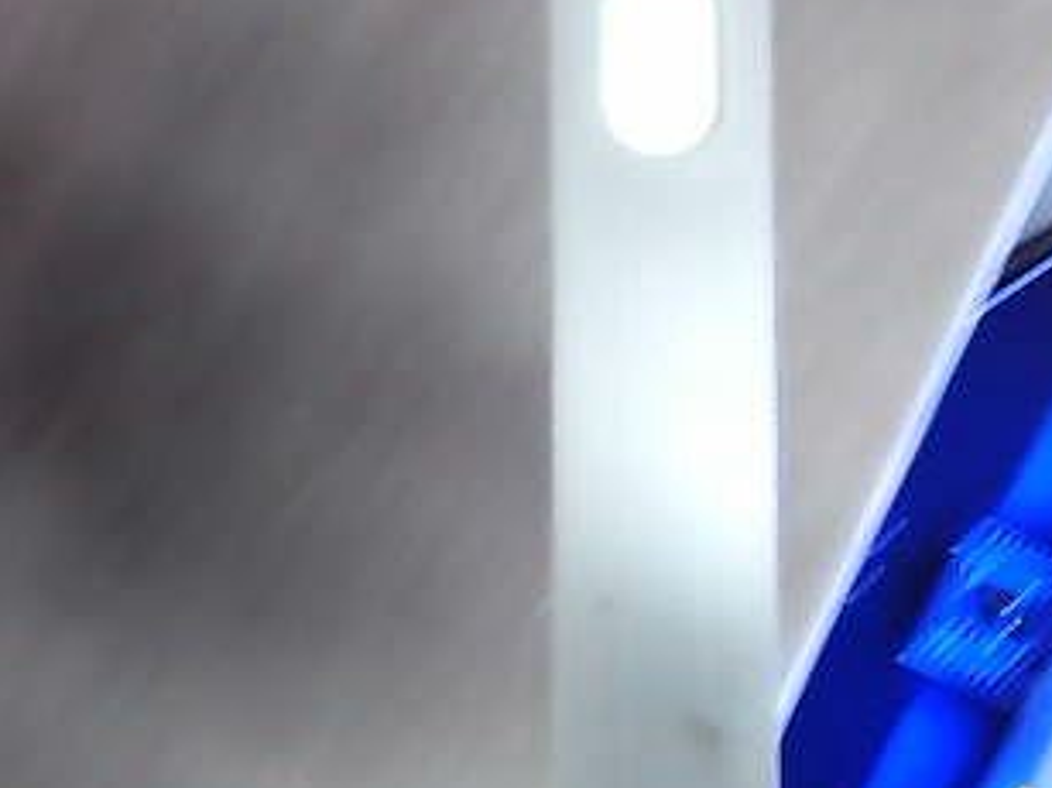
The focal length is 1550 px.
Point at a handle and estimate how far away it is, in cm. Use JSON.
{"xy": [659, 597], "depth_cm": 11.7}
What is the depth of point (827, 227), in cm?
26.6
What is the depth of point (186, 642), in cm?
26.3
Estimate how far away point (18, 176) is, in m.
0.263
